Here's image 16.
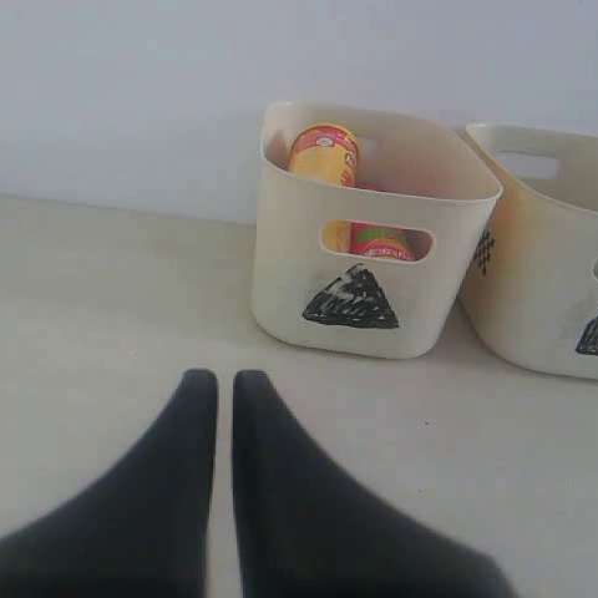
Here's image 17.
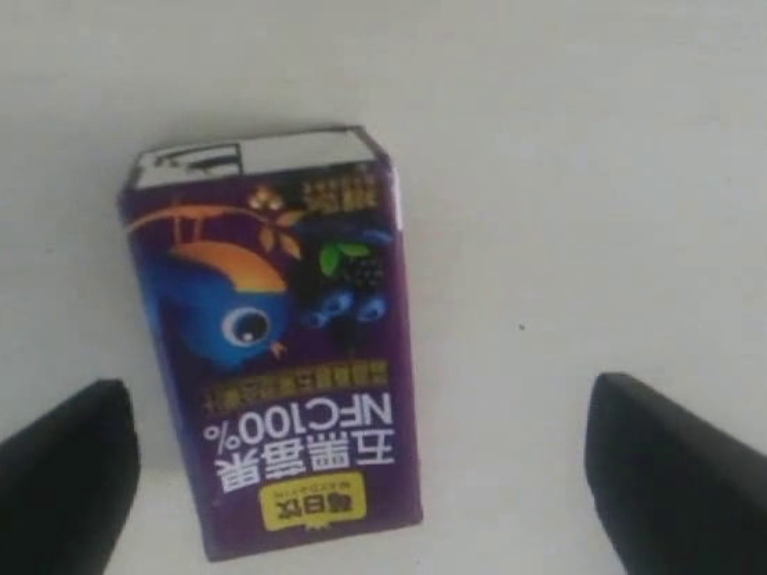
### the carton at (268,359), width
About 4.6 centimeters

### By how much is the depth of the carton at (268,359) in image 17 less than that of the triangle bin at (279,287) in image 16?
32.9 centimeters

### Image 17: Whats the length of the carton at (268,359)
About 8.6 centimeters

